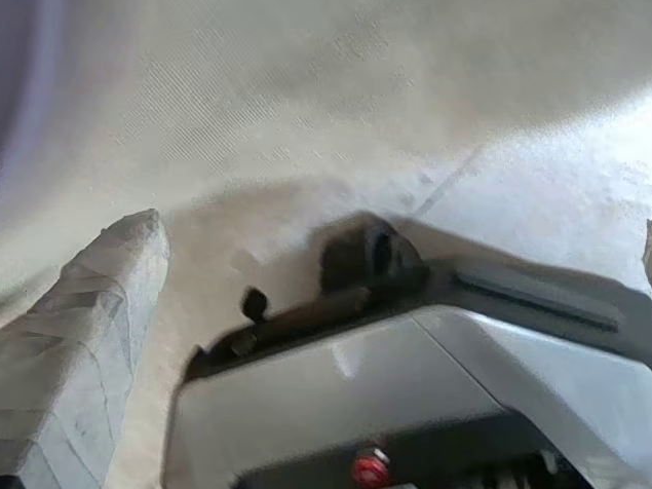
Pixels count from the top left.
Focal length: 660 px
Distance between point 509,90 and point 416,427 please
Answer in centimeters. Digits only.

37.0

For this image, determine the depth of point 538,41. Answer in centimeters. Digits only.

14.7

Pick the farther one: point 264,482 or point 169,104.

point 264,482

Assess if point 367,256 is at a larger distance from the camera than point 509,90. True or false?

True

